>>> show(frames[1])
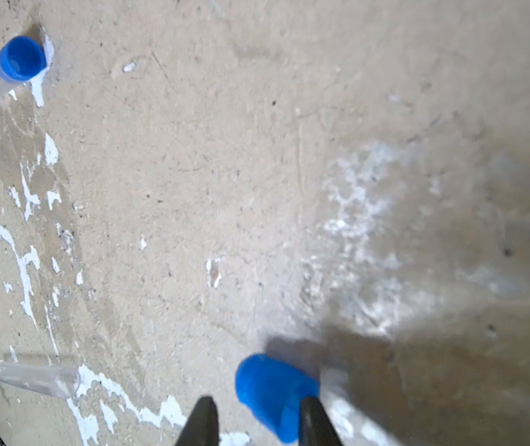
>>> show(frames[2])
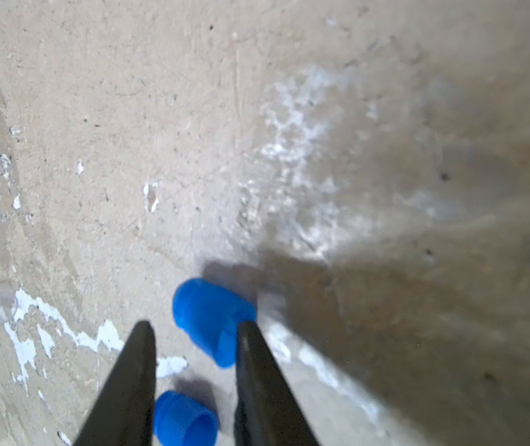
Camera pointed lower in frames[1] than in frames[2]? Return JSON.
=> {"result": "no"}
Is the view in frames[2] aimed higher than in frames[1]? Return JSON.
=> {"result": "no"}
